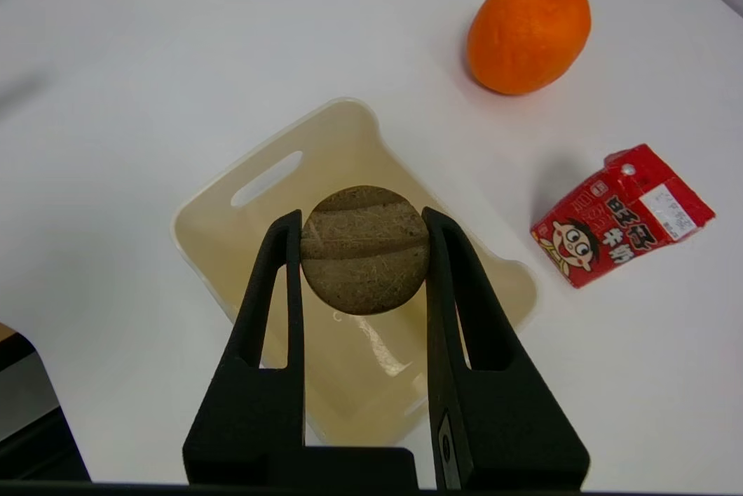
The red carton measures 47 millimeters across.
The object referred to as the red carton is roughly 87 millimeters long.
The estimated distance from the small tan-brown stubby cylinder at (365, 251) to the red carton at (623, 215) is 186 millimeters.
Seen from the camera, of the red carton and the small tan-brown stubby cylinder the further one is the red carton.
